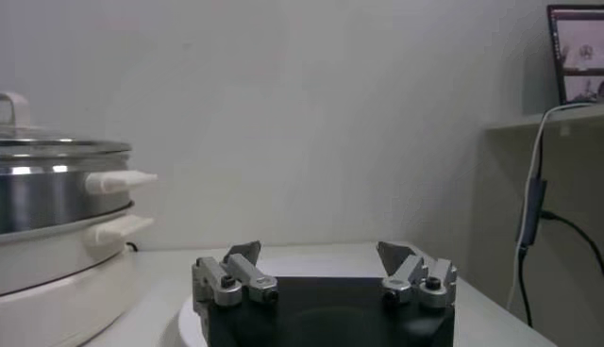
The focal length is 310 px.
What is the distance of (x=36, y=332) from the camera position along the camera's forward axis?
30.5cm

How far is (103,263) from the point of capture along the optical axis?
14.75 inches

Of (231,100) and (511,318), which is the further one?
(231,100)

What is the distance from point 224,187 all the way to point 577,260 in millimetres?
886

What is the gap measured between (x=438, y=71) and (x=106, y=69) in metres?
0.75

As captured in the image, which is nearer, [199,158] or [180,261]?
[180,261]

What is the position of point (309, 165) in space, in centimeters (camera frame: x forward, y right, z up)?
(71.7, 0.8, 2.2)

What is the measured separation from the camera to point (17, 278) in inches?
11.63

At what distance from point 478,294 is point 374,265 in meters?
0.18

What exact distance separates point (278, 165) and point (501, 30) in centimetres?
61.8

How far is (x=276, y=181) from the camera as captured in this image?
71.3cm

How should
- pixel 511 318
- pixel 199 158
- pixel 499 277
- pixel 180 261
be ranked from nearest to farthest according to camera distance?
pixel 511 318 < pixel 180 261 < pixel 199 158 < pixel 499 277

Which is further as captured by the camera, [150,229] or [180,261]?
[150,229]

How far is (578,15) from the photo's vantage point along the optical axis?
2.225 feet

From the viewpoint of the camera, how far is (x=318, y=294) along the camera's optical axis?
5.95 inches

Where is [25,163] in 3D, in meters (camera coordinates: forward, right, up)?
(0.295, -0.269, 0.011)

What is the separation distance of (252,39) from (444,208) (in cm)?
60.2

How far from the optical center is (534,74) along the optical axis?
29.32 inches

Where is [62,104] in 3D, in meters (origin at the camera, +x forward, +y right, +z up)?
(0.669, -0.531, 0.155)

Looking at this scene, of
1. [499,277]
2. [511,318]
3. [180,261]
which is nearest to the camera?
[511,318]

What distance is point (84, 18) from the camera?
2.168 feet

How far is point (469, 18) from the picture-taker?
2.361 ft

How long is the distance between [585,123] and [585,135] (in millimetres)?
222
